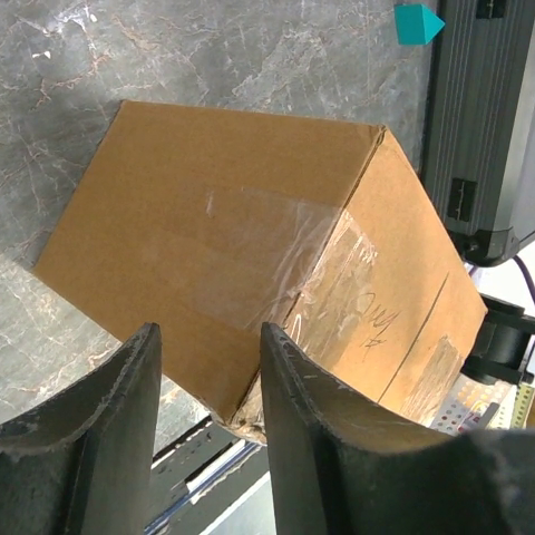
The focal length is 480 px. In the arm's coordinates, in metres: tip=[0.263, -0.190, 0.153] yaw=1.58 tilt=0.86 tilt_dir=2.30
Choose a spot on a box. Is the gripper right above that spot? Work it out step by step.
Box: pixel (247, 220)
Spot straight below the gripper: (26, 232)
Gap right in the image ≈ 0.039 m
Gap up in the image ≈ 0.024 m
Image right, in the arm's axes = (cos(yaw), sin(yaw)) = (cos(1.58), sin(1.58)) = (-0.009, 1.000)
Image up, in the arm's axes = (-sin(yaw), cos(yaw)) = (-1.000, -0.009)
Move = gap right * image right + gap up * image up = 0.039 * (-0.009, 1.000) + 0.024 * (-1.000, -0.009) = (-0.024, 0.039) m
Target = tip + move = (0.263, -0.190) + (-0.024, 0.039) = (0.239, -0.151) m
Distance to move = sqrt((-0.024)^2 + 0.039^2) = 0.046 m
Lined up (within 0.02 m)? 0.046 >= 0.02, so no
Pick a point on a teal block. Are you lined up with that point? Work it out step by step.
Teal block: pixel (418, 22)
Spot straight below the gripper: (26, 232)
Gap right in the image ≈ 0.342 m
Gap up in the image ≈ 0.124 m
Image right, in the arm's axes = (cos(yaw), sin(yaw)) = (cos(1.58), sin(1.58)) = (-0.009, 1.000)
Image up, in the arm's axes = (-sin(yaw), cos(yaw)) = (-1.000, -0.009)
Move = gap right * image right + gap up * image up = 0.342 * (-0.009, 1.000) + 0.124 * (-1.000, -0.009) = (-0.127, 0.341) m
Target = tip + move = (0.263, -0.190) + (-0.127, 0.341) = (0.136, 0.151) m
Distance to move = sqrt((-0.127)^2 + 0.341^2) = 0.364 m
Lined up (within 0.02 m)? 0.364 >= 0.02, so no
